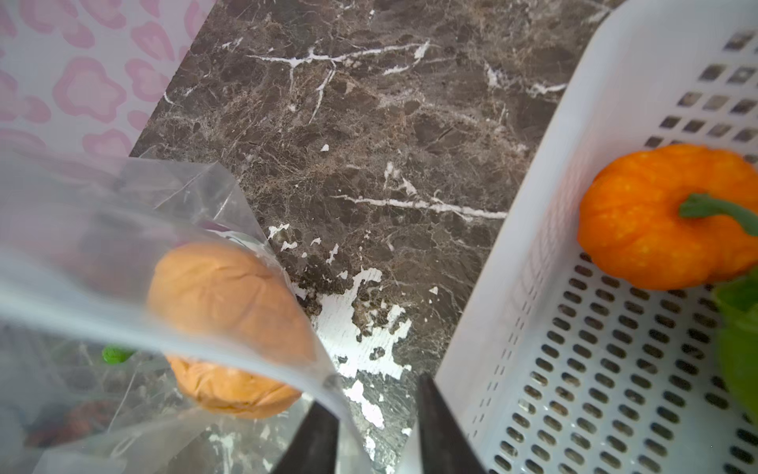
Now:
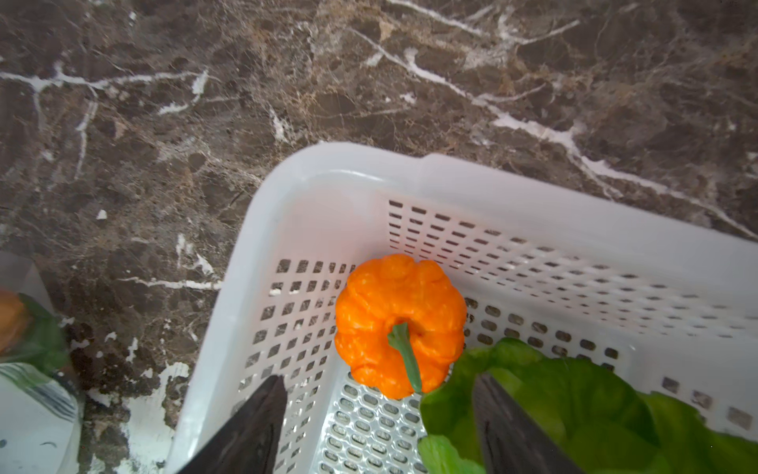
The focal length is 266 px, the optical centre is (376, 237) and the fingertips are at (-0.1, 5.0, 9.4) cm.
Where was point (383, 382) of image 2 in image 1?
[676, 251]
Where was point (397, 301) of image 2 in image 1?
[693, 172]
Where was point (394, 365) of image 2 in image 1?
[691, 232]
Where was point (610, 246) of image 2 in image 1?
out of view
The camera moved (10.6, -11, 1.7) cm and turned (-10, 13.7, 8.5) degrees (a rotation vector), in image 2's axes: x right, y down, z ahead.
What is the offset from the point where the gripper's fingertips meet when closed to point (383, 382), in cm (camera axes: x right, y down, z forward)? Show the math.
Same point in image 1: (676, 251)
Lens distortion: small
Without the rotation = (676, 251) rotated by (10, -13.7, -8.5) degrees = (560, 174)
Disparity in y = 174 − 382 = -208 px
Pixels from centre = 174 − 237 = -63 px
Depth = (focal length × move down − pixels from centre × move ahead) ÷ disparity = (266 × (-11) − (-63) × 1.7) ÷ (-208) = (-2926 − (-107.1)) ÷ (-208) = -2818.9 ÷ (-208) = 13.6 cm
Right of the camera ≈ 0.3 cm
Down from the camera ≈ 6.9 cm
From the fingertips = (right, down, depth) − fingertips = (0.3, 6.9, 13.6) − (-0.1, 5.0, 9.4) = (0.4, 1.9, 4.2) cm
Between the fingers? no
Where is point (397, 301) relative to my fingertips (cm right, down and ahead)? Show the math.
Same point in image 1: (693, 172)
Lens distortion: small
Without the rotation = (693, 172) rotated by (10, -13.7, -8.5) degrees = (572, 103)
Disparity in y = 103 − 301 = -198 px
Pixels from centre = 103 − 237 = -134 px
Depth = (focal length × move down − pixels from centre × move ahead) ÷ disparity = (266 × (-11) − (-134) × 1.7) ÷ (-198) = (-2926 − (-227.8)) ÷ (-198) = -2698.2 ÷ (-198) = 13.6 cm
Right of the camera ≈ 1.0 cm
Down from the camera ≈ 3.1 cm
From the fingertips = (right, down, depth) − fingertips = (1.0, 3.1, 13.6) − (-0.1, 5.0, 9.4) = (1.1, -1.9, 4.2) cm
Between the fingers? no
